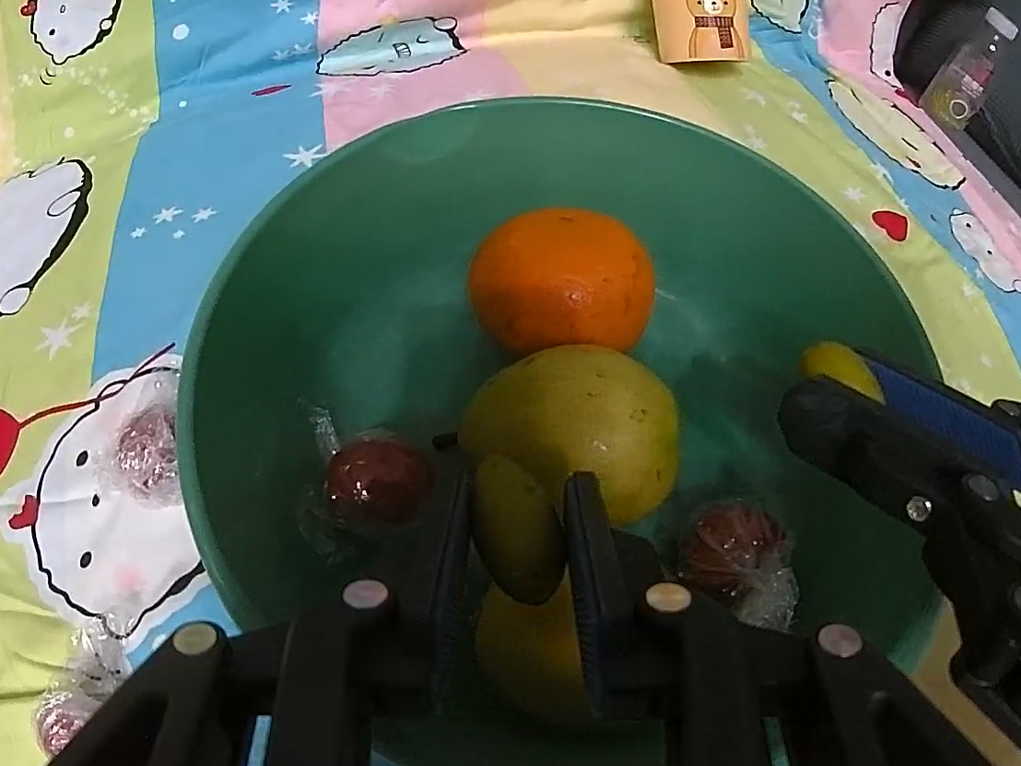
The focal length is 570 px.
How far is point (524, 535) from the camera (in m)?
0.11
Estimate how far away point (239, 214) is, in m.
0.24
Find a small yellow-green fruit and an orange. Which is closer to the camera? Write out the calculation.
Small yellow-green fruit: at (518, 542), depth ≈ 10.7 cm
Orange: at (561, 281), depth ≈ 17.9 cm
Compare the depths: 10.7 < 17.9
Closer: small yellow-green fruit
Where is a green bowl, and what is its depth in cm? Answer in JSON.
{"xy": [264, 261], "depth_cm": 14.4}
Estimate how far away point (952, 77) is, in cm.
43.5
